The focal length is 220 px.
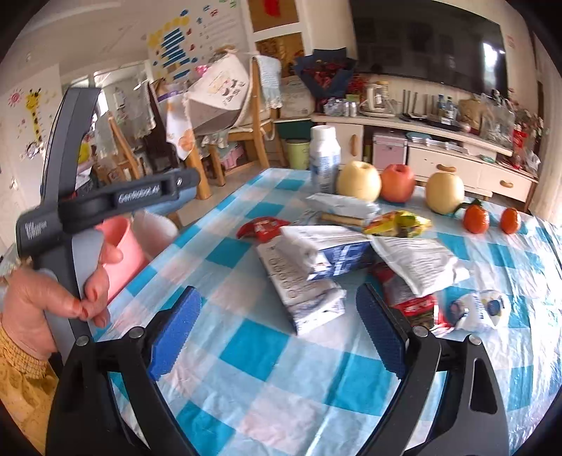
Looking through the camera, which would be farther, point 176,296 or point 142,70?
point 142,70

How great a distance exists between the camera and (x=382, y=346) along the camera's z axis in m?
0.07

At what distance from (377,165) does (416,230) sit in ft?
3.76

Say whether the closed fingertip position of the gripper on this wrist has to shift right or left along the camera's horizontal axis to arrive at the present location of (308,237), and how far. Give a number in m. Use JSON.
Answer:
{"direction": "right", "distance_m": 0.027}

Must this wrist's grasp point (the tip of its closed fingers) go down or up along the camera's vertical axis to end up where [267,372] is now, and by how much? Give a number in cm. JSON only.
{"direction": "down", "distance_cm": 9.8}

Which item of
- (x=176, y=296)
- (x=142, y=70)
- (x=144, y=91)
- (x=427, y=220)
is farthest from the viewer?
(x=142, y=70)

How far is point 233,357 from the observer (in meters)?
0.18

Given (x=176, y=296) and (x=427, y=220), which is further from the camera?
(x=176, y=296)

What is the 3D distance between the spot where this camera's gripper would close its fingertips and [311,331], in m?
0.10

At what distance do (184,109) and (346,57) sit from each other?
1.13 meters

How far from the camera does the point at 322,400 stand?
14.1cm

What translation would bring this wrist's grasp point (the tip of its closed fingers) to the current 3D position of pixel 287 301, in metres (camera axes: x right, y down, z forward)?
(0.009, 0.035, 0.076)

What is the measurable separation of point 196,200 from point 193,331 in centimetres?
143.9

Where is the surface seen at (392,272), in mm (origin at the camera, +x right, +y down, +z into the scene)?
(132, 50, 218)

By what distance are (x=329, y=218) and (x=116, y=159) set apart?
211.6cm

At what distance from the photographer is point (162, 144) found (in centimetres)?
127.9

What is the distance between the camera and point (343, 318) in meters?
0.21

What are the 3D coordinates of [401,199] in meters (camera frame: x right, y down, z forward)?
(0.226, -0.054, 0.346)

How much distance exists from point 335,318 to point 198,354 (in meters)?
0.15

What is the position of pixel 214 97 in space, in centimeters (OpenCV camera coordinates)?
(-36.0, -74.6, 101.8)

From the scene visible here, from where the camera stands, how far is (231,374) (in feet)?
0.56

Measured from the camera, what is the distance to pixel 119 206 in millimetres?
105

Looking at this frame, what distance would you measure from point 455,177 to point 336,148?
8.98 inches

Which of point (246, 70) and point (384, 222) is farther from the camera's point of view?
point (246, 70)

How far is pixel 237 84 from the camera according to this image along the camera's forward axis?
1.03 meters

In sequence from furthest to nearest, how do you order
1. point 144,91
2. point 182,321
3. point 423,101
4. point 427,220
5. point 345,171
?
point 423,101 > point 144,91 > point 345,171 > point 427,220 > point 182,321

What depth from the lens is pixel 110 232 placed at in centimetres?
36.5
